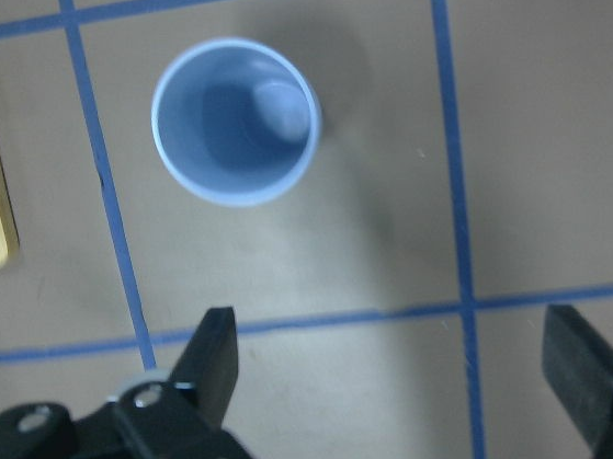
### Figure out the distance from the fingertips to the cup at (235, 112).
~224 mm

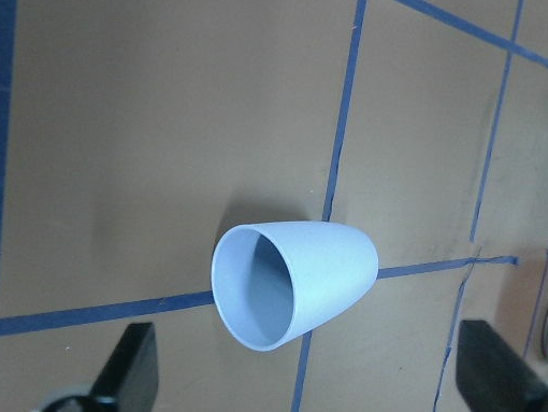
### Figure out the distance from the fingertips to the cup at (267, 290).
~203 mm

